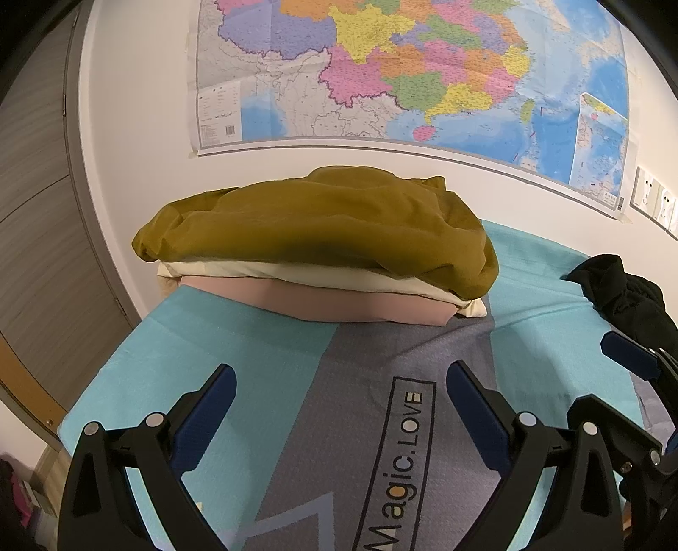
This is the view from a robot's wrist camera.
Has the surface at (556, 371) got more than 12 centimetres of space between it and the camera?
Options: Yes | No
Yes
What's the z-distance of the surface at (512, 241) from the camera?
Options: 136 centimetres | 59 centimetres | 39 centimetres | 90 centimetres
39 centimetres
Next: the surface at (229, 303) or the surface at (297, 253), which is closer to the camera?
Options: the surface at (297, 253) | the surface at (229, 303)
the surface at (297, 253)
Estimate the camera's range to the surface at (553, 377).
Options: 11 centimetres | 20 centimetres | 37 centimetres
20 centimetres
